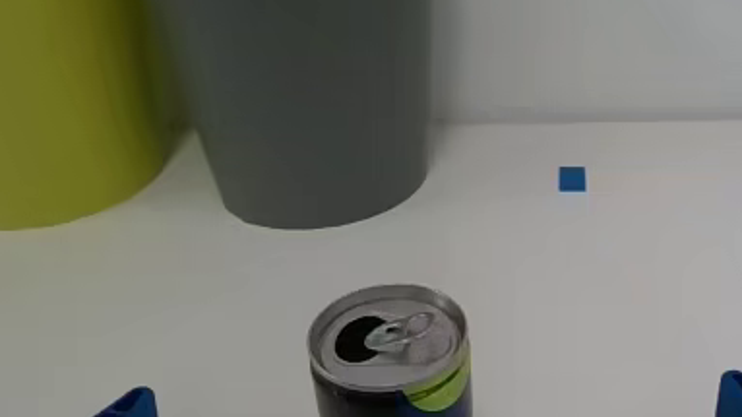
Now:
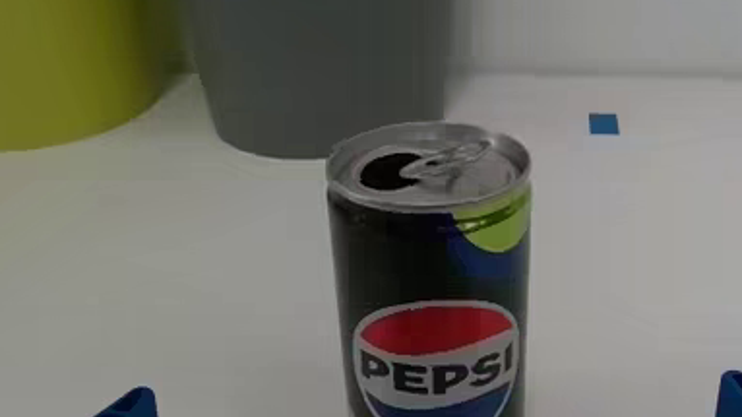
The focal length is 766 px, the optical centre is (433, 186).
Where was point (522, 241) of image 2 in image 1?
[463, 394]
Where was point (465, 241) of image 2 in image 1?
[414, 408]
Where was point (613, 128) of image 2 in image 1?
[580, 184]
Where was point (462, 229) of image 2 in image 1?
[411, 400]
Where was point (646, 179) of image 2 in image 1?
[605, 243]
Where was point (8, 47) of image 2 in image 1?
[32, 140]
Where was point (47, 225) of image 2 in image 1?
[79, 311]
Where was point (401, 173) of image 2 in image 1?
[366, 343]
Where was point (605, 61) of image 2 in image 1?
[577, 107]
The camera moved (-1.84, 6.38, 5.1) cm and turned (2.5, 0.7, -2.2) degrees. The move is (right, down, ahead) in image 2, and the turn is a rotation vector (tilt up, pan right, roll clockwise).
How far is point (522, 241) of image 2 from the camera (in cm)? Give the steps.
Same point in image 1: (463, 394)
Lens distortion: small
With the camera's turn undone = (463, 394) rotated by (-2.5, -0.7, 2.2) degrees = (445, 431)
Disparity in y = 431 - 241 = 190 px
Pixels from centre = 431 - 186 = 245 px
Depth = (focal length · move down - pixels from centre · move ahead) / disparity = (766 · 6.38 - 245 · 5.1) / 190 = (4887.08 - 1249.5) / 190 = 3637.58 / 190 = 19.1 cm
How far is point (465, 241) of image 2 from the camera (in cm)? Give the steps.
Same point in image 1: (414, 408)
Lens distortion: small
With the camera's turn undone = (414, 408) rotated by (-2.5, -0.7, 2.2) degrees = (395, 444)
Disparity in y = 444 - 241 = 203 px
Pixels from centre = 444 - 186 = 258 px
Depth = (focal length · move down - pixels from centre · move ahead) / disparity = (766 · 6.38 - 258 · 5.1) / 203 = (4887.08 - 1315.8) / 203 = 3571.28 / 203 = 17.6 cm
